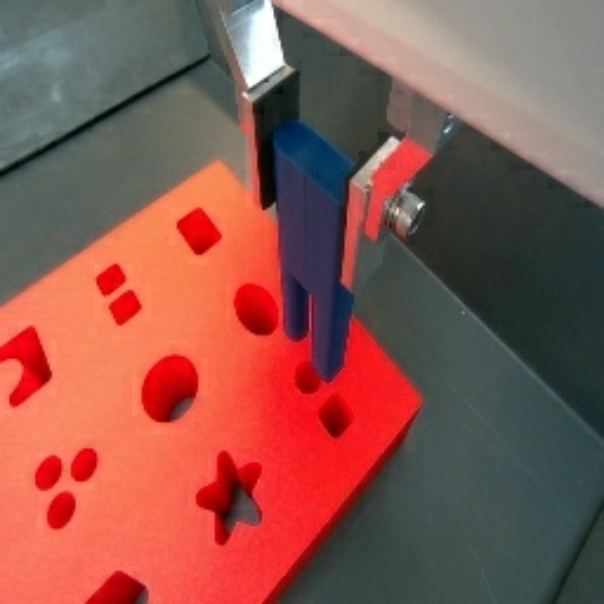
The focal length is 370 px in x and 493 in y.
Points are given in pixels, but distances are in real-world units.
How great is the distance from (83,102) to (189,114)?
0.402 ft

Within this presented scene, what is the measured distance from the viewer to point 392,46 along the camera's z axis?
0.074 m

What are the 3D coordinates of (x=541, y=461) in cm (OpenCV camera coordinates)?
(17.4, 8.5, 25.8)

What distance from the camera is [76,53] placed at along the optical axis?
422 millimetres

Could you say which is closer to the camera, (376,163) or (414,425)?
(376,163)

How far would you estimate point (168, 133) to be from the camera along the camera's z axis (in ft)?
1.386

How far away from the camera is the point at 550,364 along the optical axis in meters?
0.276

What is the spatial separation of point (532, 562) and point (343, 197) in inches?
9.00

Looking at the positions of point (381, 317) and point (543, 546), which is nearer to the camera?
point (543, 546)

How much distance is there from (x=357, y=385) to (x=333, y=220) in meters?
0.123

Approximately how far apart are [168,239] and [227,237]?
0.046m

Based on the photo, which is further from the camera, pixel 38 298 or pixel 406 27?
pixel 38 298

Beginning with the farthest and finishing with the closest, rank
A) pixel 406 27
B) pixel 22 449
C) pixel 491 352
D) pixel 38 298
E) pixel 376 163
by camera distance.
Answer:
pixel 491 352 > pixel 38 298 > pixel 22 449 > pixel 376 163 > pixel 406 27

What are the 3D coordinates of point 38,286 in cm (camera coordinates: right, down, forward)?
(-18.8, -0.8, 26.7)

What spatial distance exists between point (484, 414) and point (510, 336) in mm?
56

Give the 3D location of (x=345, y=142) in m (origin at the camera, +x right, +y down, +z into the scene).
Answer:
(0.049, -0.117, 0.361)

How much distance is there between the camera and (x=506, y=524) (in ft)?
0.788

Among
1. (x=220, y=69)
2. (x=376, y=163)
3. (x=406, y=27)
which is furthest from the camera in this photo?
(x=220, y=69)

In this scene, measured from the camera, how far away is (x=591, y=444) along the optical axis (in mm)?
263

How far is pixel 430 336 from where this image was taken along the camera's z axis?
0.993 ft

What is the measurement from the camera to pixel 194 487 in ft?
0.673

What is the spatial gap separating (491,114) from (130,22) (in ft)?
1.651

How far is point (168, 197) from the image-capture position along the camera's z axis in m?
0.307
